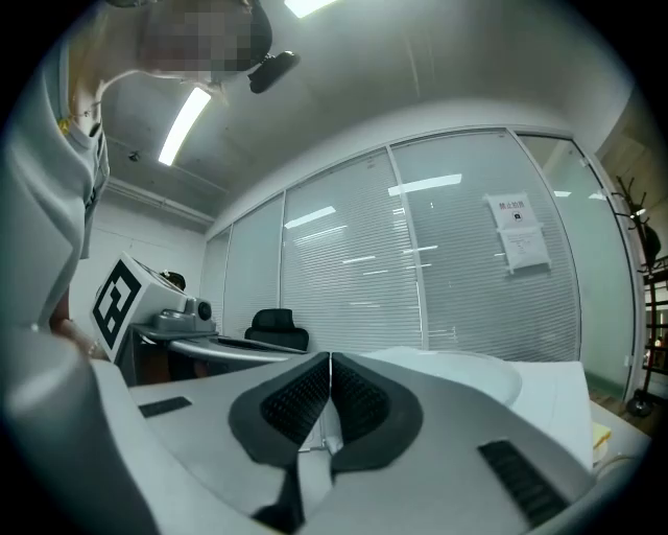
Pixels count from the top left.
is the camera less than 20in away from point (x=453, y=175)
No.
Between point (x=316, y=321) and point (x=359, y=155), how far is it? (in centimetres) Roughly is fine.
140cm.
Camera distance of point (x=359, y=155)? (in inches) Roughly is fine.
46in.
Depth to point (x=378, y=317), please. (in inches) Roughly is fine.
35in.
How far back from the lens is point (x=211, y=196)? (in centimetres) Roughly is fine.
262cm.
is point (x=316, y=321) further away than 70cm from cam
Yes.
